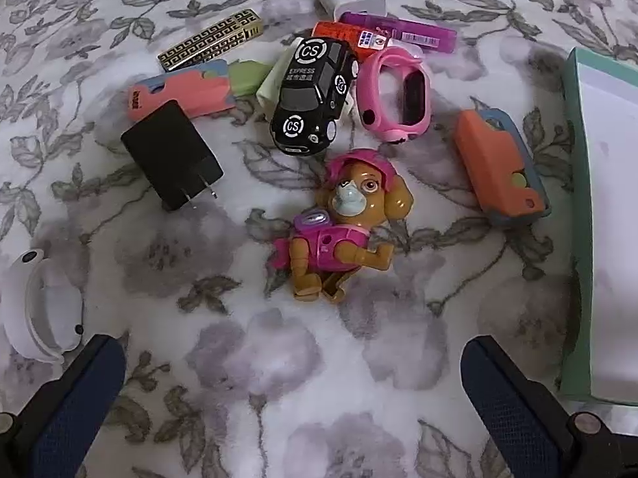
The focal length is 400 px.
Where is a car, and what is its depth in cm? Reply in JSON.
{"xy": [322, 70], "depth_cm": 19.1}
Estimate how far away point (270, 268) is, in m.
0.21
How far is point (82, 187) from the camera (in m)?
0.24
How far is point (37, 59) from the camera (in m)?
0.32
